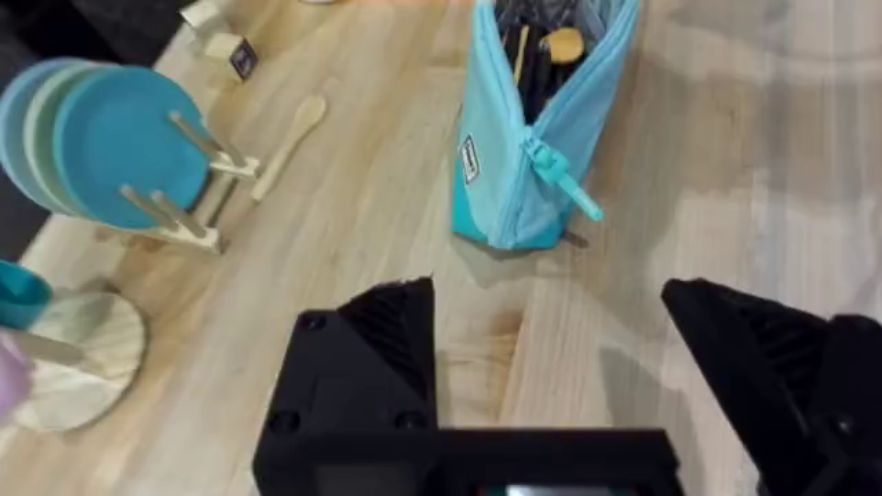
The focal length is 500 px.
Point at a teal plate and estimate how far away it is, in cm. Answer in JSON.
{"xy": [120, 145], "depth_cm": 34.7}
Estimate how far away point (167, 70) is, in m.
0.492
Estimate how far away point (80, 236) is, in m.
0.418
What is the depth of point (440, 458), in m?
0.100
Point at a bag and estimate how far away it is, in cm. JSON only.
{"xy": [521, 164], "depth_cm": 29.6}
